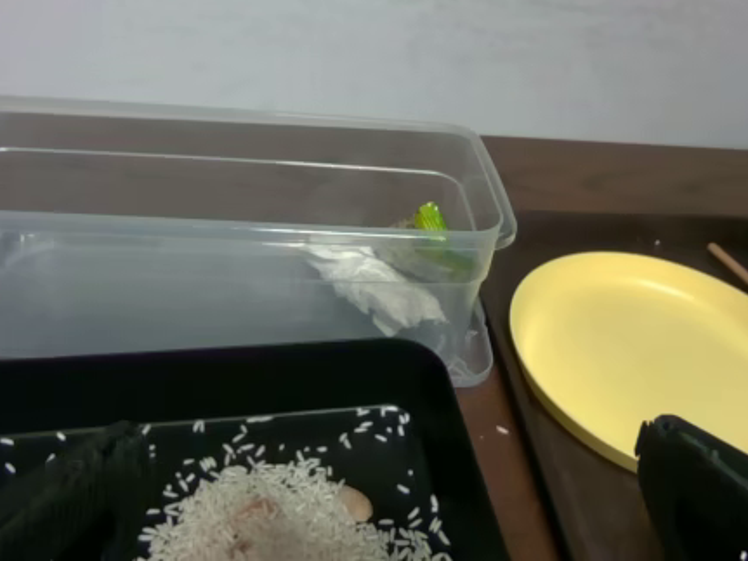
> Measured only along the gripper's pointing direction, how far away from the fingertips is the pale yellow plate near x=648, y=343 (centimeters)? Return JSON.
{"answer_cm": 21.9}
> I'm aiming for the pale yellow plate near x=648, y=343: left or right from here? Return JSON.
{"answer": "right"}
